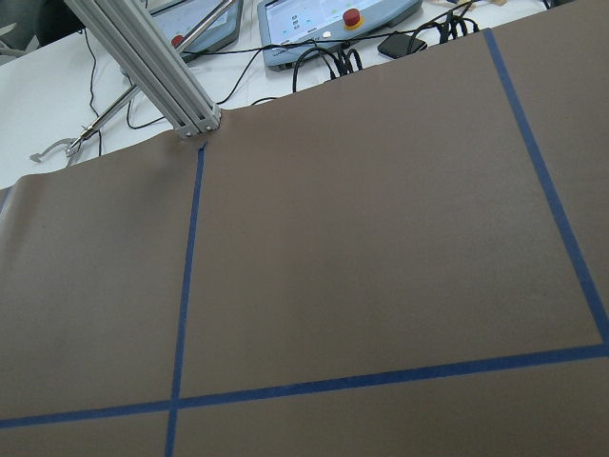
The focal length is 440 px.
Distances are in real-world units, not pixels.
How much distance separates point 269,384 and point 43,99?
3.482 feet

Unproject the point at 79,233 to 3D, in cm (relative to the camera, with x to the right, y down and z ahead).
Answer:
(-32.6, 1.0, 63.5)

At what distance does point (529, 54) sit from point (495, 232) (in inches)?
9.19

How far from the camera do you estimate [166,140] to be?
2.184 feet

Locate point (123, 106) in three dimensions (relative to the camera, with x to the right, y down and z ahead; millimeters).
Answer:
(-385, -255, 928)

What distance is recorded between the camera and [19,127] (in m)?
1.094

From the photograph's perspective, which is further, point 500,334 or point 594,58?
point 594,58

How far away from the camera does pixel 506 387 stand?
346mm

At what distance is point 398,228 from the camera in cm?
45.2

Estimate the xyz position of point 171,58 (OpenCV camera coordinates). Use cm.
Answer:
(-16.4, -20.6, 53.9)

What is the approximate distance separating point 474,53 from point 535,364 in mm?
368

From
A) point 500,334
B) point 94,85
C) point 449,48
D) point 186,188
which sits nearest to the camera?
point 500,334

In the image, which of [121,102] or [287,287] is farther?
[121,102]

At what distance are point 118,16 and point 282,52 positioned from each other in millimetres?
364

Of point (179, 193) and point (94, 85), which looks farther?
point (94, 85)

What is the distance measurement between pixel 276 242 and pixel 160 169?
248 mm

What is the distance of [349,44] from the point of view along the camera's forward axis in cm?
77.3

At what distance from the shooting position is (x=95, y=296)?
0.561 metres

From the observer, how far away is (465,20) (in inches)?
24.68

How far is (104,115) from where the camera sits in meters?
0.923

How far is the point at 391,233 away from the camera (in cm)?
45.1

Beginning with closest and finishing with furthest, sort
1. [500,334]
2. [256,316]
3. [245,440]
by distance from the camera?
[500,334]
[245,440]
[256,316]

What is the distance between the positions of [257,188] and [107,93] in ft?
2.190
